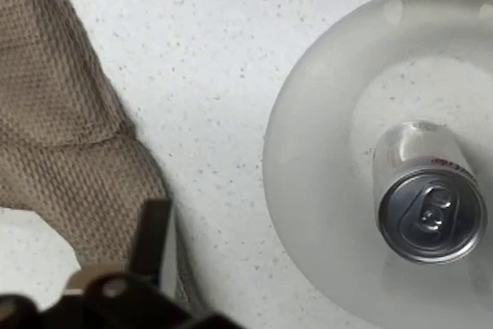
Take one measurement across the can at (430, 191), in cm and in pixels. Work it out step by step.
Actual span ≈ 5.0 cm
Opposite edges: (375, 197), (477, 187)
Apparent span = √((477 − 375)² + (197 − 187)²) = 102 px
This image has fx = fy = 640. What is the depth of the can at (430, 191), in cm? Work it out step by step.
Distance from the camera = focal length × actual span / apparent span = 640 × 5.0 / 102 = 31.4 cm
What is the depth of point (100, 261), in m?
0.431
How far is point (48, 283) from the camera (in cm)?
52.0
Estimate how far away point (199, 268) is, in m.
0.484
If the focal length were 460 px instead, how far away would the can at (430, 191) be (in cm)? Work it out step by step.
Distance from the camera = focal length × actual span / apparent span = 460 × 5.0 / 102 = 22.5 cm
